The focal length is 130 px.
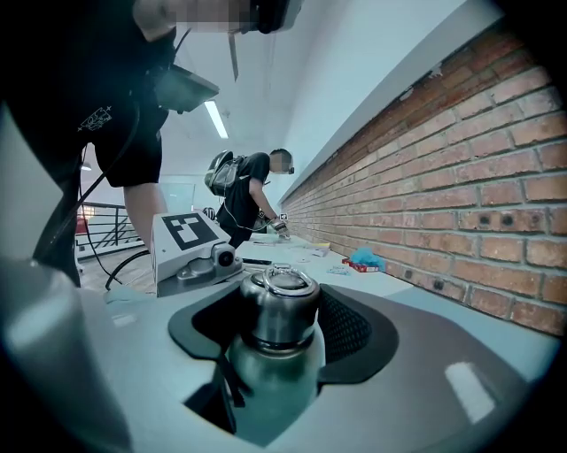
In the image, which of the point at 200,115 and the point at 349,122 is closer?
the point at 349,122

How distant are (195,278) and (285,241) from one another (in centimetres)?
100.4

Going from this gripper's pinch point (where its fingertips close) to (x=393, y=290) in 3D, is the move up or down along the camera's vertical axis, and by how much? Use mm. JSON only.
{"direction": "down", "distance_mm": 138}

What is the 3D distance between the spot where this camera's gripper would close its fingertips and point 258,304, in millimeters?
32

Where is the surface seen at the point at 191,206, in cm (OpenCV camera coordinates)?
(-271.3, -51.4, 346.2)

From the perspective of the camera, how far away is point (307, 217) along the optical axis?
4.683ft

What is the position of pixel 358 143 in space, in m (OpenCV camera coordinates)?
(0.407, -0.435, 0.597)

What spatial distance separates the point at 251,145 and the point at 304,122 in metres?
2.96

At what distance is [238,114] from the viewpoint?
232.2 centimetres

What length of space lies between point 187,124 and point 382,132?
153.87 inches

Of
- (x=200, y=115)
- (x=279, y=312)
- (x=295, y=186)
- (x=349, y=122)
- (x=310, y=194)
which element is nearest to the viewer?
(x=279, y=312)

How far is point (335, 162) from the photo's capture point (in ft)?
2.82

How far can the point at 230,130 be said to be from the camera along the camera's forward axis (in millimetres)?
2844

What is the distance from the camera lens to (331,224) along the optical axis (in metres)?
0.89

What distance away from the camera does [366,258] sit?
1.540 ft

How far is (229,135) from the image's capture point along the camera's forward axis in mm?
2903

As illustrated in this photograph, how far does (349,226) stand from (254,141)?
12.293 ft

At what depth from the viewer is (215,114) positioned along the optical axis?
1.94 meters

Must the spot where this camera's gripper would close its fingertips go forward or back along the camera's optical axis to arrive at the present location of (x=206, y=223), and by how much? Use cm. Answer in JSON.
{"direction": "forward", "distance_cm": 4.6}

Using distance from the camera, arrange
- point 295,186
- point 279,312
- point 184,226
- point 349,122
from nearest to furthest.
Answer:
point 279,312 < point 184,226 < point 349,122 < point 295,186

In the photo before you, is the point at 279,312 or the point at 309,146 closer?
the point at 279,312

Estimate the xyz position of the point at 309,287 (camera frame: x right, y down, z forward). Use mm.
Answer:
(18, 43, 84)

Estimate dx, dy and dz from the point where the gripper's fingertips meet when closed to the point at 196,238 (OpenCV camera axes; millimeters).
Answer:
(-86, -37, 20)

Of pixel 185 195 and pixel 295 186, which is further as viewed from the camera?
pixel 185 195

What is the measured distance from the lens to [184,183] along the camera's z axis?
336.3cm

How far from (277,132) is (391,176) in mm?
3313

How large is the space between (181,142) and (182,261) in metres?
4.73
